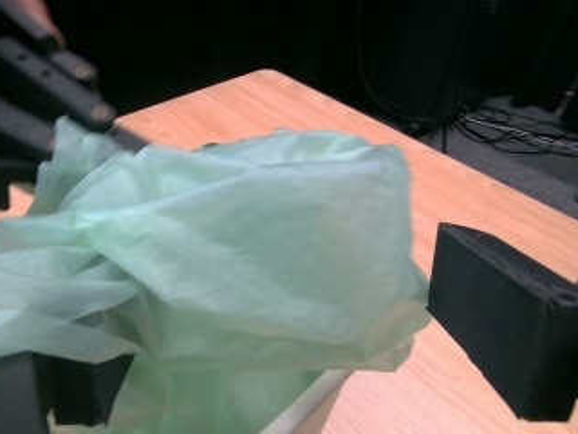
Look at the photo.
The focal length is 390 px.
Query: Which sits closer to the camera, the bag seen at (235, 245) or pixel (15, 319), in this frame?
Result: pixel (15, 319)
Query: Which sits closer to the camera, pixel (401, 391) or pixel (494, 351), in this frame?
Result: pixel (494, 351)
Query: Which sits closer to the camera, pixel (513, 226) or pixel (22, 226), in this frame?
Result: pixel (22, 226)
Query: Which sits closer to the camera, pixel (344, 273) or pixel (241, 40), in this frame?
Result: pixel (344, 273)
